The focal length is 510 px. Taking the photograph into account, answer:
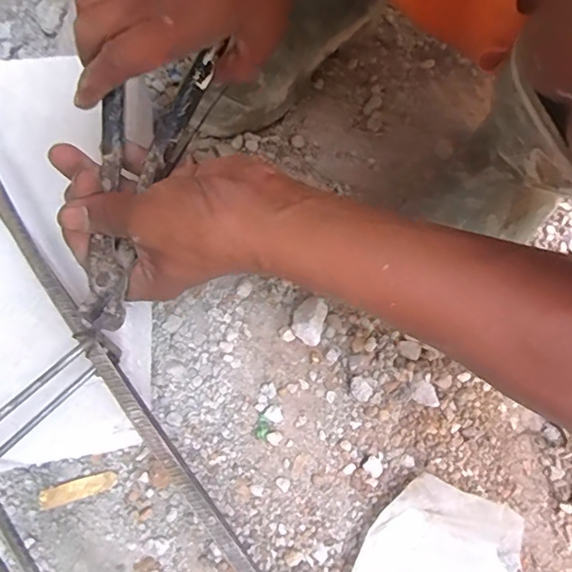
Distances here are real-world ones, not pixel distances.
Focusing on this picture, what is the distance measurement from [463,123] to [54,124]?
40.7 cm

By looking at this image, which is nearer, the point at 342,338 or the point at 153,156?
the point at 153,156

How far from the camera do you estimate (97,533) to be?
14.89 inches

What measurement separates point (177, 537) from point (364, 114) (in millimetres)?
441

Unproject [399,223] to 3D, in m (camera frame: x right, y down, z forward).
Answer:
(0.056, -0.031, 0.250)

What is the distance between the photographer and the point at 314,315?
436mm

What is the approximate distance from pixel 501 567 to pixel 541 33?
35.2 cm

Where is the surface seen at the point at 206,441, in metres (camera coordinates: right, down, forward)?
(-0.065, 0.126, 0.412)

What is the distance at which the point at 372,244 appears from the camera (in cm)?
24.5

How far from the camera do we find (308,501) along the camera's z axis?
404 millimetres

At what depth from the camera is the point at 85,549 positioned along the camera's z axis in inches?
14.96

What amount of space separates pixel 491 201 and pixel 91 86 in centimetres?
32.1

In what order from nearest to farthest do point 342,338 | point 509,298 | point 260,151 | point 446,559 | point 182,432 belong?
1. point 509,298
2. point 446,559
3. point 182,432
4. point 342,338
5. point 260,151

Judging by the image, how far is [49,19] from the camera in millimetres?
581

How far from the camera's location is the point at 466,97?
0.55 m

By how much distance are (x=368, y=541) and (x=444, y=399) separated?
132 millimetres

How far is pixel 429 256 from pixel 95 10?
0.24m

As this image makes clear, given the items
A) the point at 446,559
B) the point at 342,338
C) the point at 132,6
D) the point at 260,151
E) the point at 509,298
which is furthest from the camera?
the point at 260,151

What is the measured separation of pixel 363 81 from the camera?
55.5 centimetres

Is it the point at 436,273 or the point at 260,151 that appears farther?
the point at 260,151

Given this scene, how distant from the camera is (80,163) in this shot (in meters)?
0.30

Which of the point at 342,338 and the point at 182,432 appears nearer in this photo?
the point at 182,432

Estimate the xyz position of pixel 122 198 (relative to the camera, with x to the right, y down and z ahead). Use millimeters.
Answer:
(-90, -48, 280)
